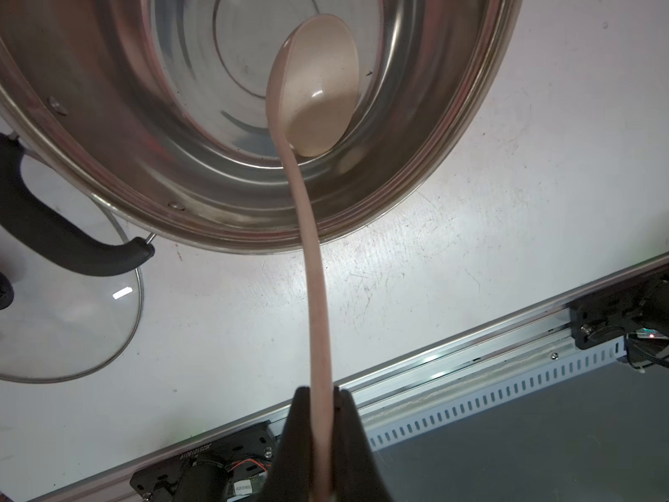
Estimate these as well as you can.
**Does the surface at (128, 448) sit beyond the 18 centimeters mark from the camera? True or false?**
true

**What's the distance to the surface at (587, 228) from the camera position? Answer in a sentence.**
I'd say 33.0 centimeters.

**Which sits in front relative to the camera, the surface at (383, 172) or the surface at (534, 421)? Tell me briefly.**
The surface at (383, 172), I think.

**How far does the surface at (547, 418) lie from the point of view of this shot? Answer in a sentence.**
That's 42.1 centimeters.

